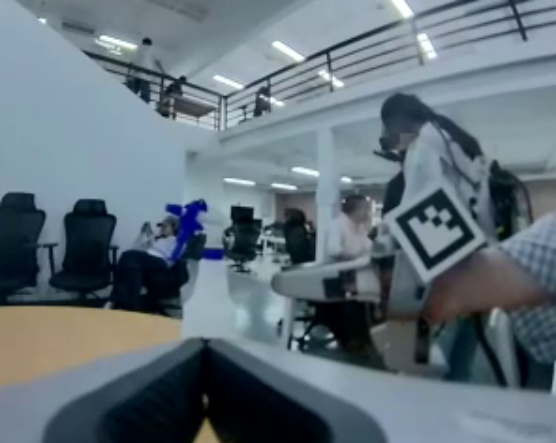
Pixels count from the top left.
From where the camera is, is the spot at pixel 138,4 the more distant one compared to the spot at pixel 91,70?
Yes.
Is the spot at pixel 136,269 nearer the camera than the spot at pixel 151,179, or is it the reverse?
spot at pixel 136,269
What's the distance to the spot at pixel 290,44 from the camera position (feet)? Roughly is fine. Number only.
16
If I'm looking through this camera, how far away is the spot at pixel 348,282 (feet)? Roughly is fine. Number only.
1
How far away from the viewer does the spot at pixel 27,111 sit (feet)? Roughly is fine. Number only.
5
